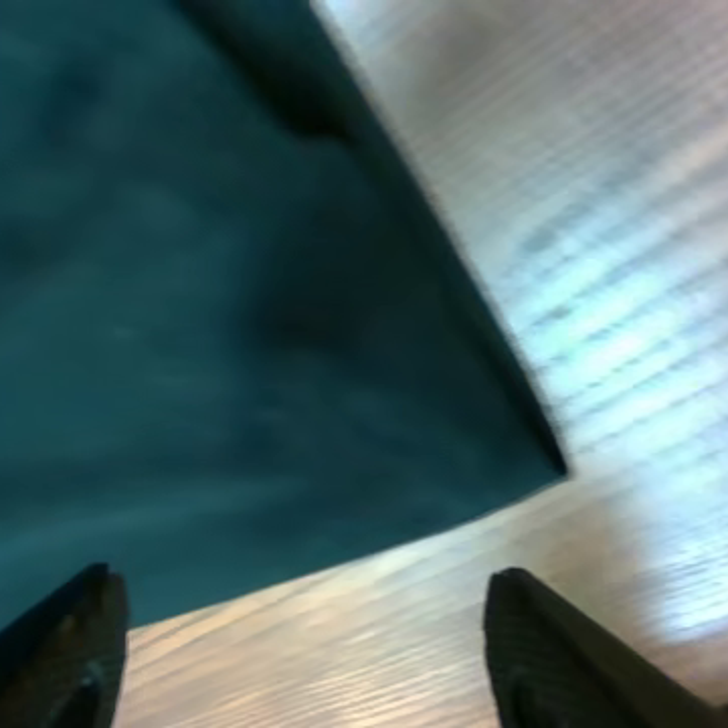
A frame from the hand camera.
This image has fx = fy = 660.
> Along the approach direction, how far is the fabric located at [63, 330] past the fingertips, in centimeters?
9.7
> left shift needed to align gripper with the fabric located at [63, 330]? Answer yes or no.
yes
